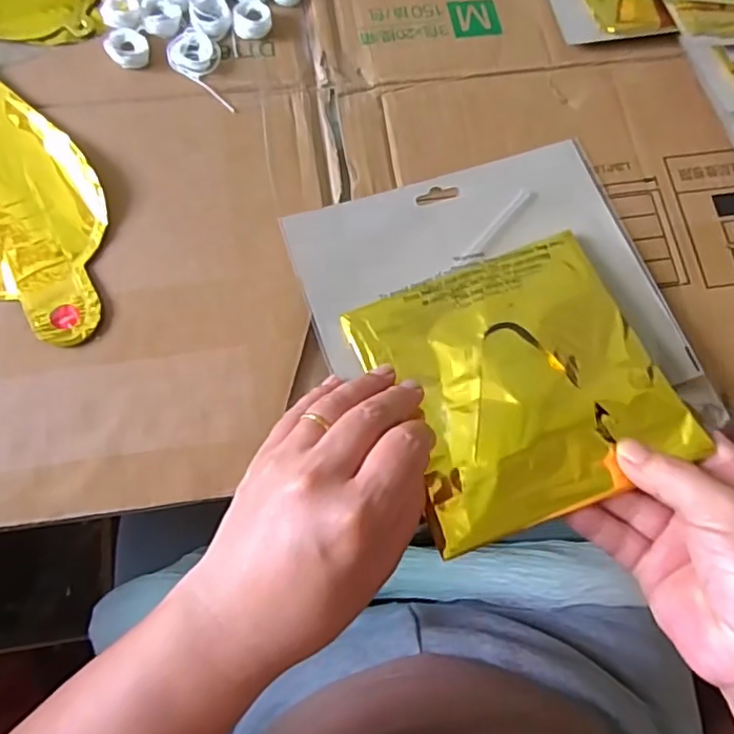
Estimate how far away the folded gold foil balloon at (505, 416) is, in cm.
31.6
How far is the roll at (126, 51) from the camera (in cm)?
39.6
